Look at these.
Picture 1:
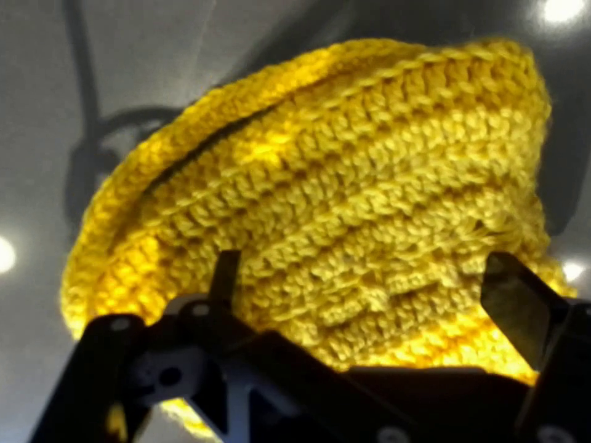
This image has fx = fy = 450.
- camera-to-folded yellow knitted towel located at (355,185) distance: 149 millimeters.
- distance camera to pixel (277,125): 145 millimeters.
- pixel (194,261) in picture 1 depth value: 153 millimeters.
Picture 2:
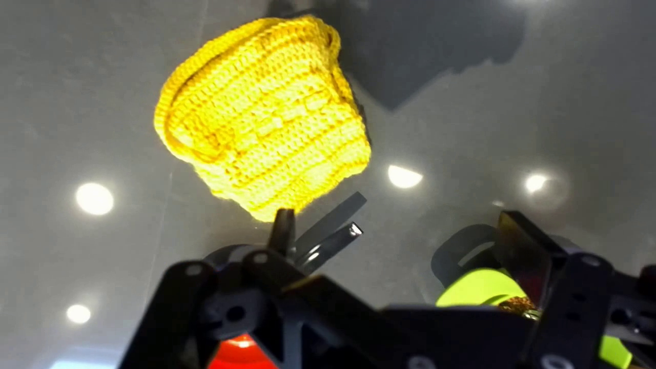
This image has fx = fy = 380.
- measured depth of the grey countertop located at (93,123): 386 millimeters.
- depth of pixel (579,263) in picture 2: 115 millimeters.
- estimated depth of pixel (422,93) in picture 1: 142 millimeters.
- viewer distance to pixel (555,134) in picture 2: 396 millimeters.
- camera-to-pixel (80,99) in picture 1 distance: 178 millimeters.
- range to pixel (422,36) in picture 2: 357 millimeters.
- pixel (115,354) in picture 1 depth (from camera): 95 millimeters.
